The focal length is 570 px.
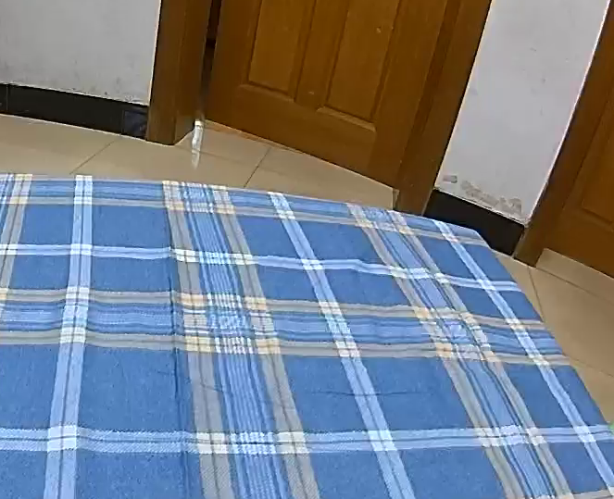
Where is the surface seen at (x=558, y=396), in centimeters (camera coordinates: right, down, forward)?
(17.2, 8.5, 34.5)

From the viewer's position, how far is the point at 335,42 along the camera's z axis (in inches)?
77.13

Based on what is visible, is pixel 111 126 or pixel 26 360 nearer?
pixel 26 360

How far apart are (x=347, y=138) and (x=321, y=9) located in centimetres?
48.2

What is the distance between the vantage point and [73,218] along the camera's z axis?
1.206ft

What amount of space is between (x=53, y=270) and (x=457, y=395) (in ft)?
0.811

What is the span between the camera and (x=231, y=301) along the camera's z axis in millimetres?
331

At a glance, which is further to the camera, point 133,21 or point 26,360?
point 133,21

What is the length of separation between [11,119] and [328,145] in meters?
1.178

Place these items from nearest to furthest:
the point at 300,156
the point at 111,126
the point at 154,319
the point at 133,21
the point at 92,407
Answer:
the point at 92,407, the point at 154,319, the point at 133,21, the point at 111,126, the point at 300,156

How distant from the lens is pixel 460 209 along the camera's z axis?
6.189 feet

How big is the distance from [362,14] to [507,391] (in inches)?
70.88

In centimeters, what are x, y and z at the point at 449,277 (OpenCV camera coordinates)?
(11.1, 1.7, 43.3)

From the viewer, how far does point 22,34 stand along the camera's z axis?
1.791 metres

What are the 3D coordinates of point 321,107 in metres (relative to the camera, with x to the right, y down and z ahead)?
(0.072, -0.524, 2.075)

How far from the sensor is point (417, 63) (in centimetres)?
188.5

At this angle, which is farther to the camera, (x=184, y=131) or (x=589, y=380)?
(x=184, y=131)

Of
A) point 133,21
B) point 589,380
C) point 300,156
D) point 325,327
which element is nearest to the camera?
point 325,327

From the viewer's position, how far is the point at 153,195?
418 millimetres

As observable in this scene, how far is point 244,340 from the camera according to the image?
0.304m

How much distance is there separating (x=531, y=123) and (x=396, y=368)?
1.626 m

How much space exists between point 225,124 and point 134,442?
207.0 cm

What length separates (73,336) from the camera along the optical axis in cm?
26.9
